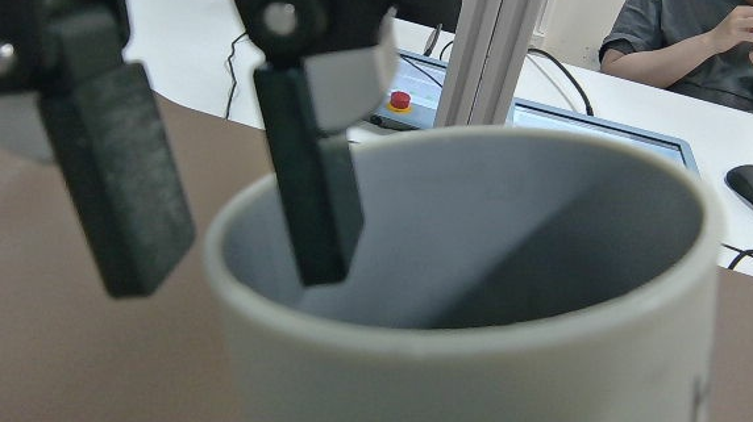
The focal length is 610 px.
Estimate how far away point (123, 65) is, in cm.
11.0
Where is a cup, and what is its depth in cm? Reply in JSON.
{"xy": [528, 293], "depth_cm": 14.2}
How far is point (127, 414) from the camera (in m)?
0.352
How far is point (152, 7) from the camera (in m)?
1.089
